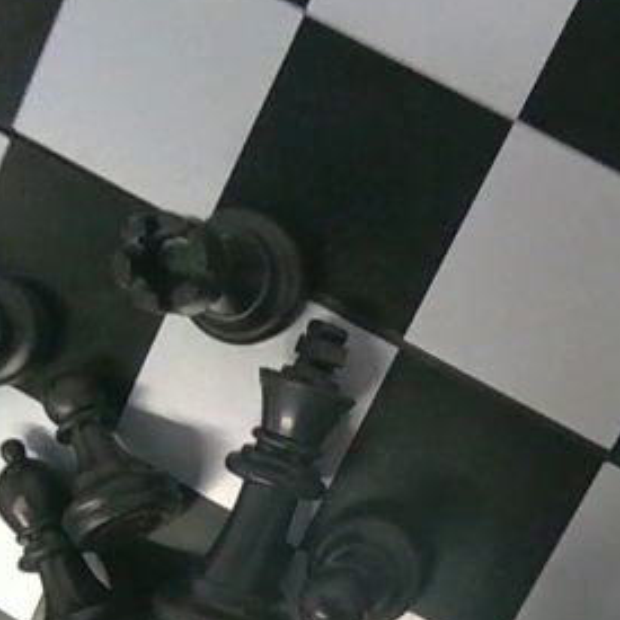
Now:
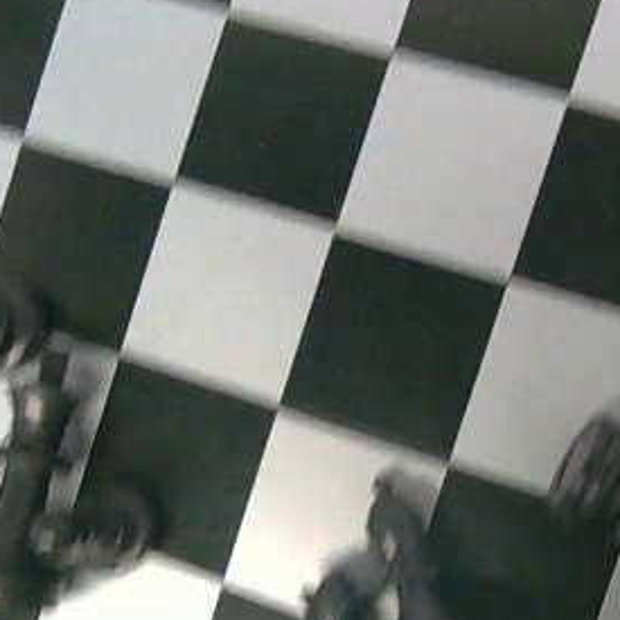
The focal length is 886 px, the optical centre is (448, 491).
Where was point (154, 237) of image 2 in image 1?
[473, 196]
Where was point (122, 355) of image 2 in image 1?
[405, 343]
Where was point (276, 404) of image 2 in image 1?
[604, 452]
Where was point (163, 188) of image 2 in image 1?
[495, 130]
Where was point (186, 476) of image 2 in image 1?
[466, 520]
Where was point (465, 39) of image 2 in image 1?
out of view
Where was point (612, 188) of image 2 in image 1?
out of view
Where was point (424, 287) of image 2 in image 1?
out of view
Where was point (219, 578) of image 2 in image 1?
out of view
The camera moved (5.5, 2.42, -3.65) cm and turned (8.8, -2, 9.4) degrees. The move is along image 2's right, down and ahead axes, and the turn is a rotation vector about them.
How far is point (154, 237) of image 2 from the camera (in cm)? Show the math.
Same point in image 1: (473, 196)
Lens distortion: small
With the camera's turn undone = (473, 196) rotated by (-8.8, 2, -9.4) degrees = (467, 338)
Shift in x = 467 - 154 = 313 px
Pixels from centre = 467 - 448 = 19 px
Depth = (focal length × move right - pixels from centre × move ahead) / shift = (886 × 5.5 - 19 × (-3.65)) / 313 = (4873 - (-69.35)) / 313 = 4942.35 / 313 = 15.8 cm
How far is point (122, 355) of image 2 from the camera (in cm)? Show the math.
Same point in image 1: (405, 343)
Lens distortion: small
With the camera's turn undone = (405, 343) rotated by (-8.8, 2, -9.4) degrees = (424, 486)
Shift in x = 424 - 122 = 302 px
Pixels from centre = 424 - 448 = -24 px
Depth = (focal length × move right - pixels from centre × move ahead) / shift = (886 × 5.5 - (-24) × (-3.65)) / 302 = (4873 - 87.6) / 302 = 4785.4 / 302 = 15.8 cm
